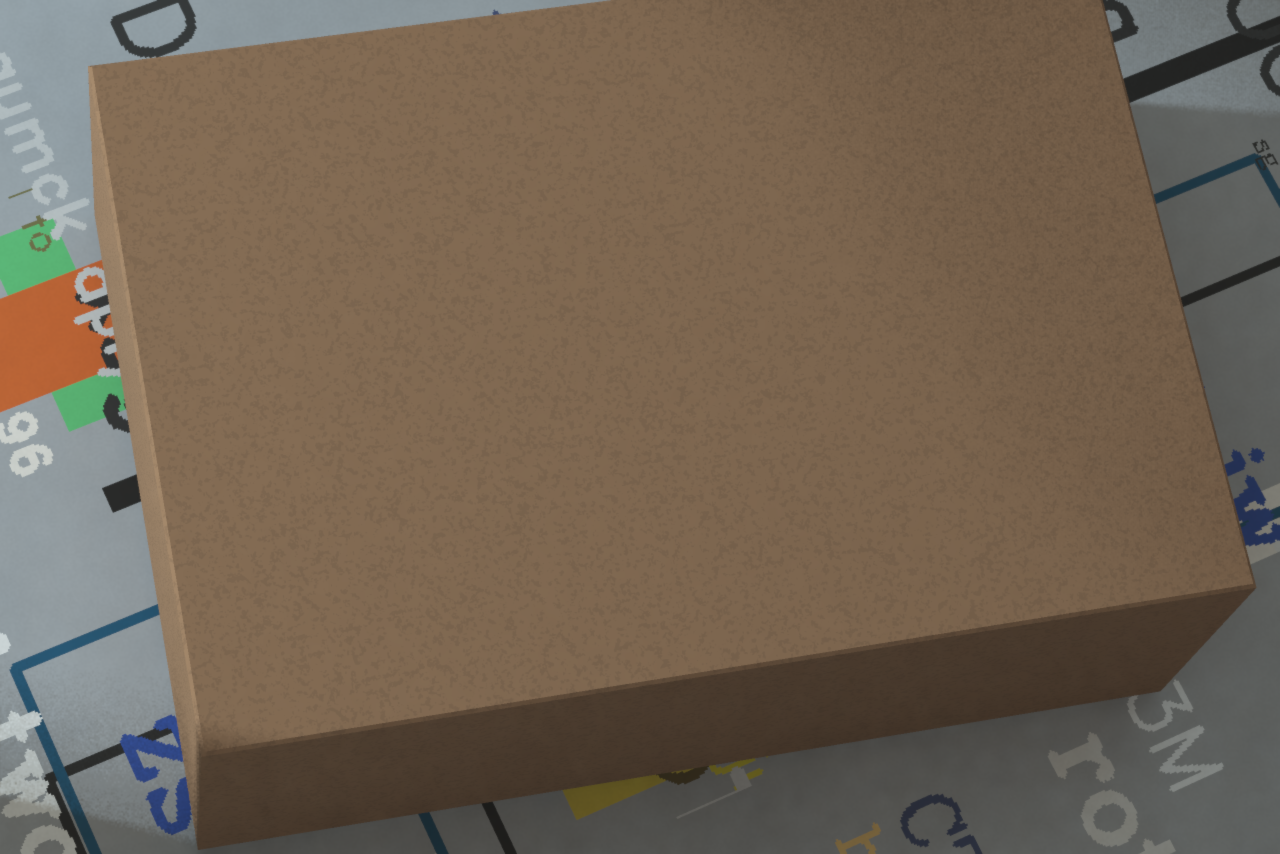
The actual distance between pixel [343, 374] and the box at pixel [646, 393] is close to 0.066 m.
Relative to the camera, pixel [343, 374] sits at a depth of 0.800 m.
From the lens, the box at pixel [646, 393] is about 0.807 m away.
The depth of pixel [1265, 76] is 0.949 m.
